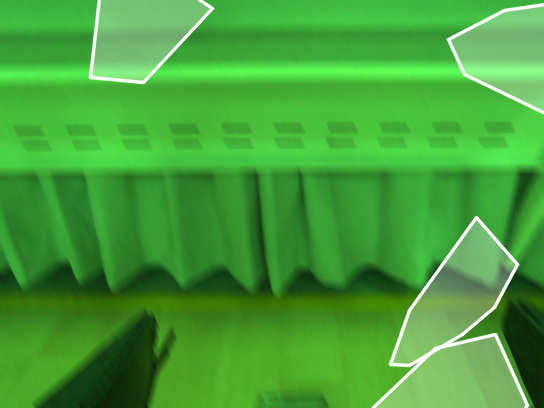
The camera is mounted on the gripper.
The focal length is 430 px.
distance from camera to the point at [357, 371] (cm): 79.1
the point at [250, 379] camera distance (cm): 78.2
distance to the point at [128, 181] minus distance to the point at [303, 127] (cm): 12.9
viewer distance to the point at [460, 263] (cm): 91.4
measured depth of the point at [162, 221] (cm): 92.1
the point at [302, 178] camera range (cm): 84.0
